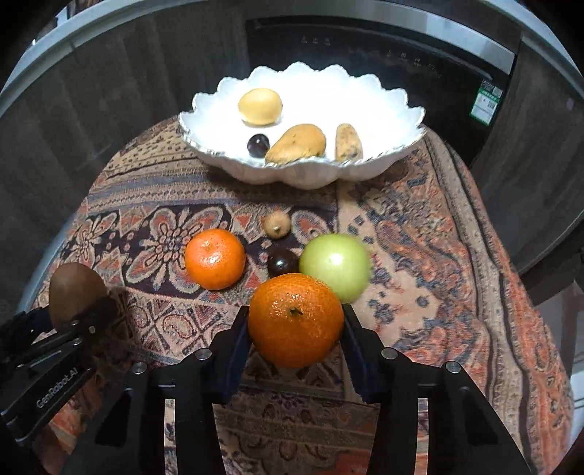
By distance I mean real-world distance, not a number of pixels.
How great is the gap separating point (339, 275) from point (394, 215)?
107mm

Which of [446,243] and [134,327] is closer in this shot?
[134,327]

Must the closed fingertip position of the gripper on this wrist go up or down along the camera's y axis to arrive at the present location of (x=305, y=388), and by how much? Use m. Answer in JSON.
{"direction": "down", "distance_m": 0.054}

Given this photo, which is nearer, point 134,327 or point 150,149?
point 134,327

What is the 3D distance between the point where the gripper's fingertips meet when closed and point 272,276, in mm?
38

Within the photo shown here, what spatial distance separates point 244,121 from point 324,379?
1.039ft

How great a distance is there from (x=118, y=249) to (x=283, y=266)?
0.611 feet

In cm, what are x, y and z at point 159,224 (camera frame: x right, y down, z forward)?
(-14.0, -2.7, 20.2)

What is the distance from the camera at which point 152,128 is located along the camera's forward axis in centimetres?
33.2

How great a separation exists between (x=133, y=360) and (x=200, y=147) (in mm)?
189

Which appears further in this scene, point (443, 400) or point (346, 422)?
point (346, 422)

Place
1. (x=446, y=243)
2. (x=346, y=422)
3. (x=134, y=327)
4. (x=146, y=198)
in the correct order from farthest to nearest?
1. (x=146, y=198)
2. (x=446, y=243)
3. (x=134, y=327)
4. (x=346, y=422)

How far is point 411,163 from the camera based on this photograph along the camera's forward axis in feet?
0.787

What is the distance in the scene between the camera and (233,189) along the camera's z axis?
0.224 metres

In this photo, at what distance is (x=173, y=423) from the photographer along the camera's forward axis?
0.109 m

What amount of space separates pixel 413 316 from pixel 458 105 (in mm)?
408

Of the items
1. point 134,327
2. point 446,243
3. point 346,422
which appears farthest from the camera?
point 446,243

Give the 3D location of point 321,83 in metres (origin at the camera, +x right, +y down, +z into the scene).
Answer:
(0.043, -0.267, 0.283)

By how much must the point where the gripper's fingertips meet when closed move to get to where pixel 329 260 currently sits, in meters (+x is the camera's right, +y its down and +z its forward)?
(0.020, -0.031, 0.005)

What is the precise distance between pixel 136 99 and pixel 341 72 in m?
0.411

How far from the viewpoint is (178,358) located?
5.40 inches

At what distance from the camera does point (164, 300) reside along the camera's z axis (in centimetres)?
16.1

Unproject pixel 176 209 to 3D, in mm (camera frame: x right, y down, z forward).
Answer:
(-126, -45, 214)

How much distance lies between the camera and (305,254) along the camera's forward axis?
0.465 feet

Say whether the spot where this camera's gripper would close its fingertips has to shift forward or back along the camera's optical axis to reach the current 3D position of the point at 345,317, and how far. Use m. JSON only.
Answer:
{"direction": "back", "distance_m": 0.024}

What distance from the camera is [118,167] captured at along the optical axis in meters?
0.273

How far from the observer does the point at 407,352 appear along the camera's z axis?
134 millimetres
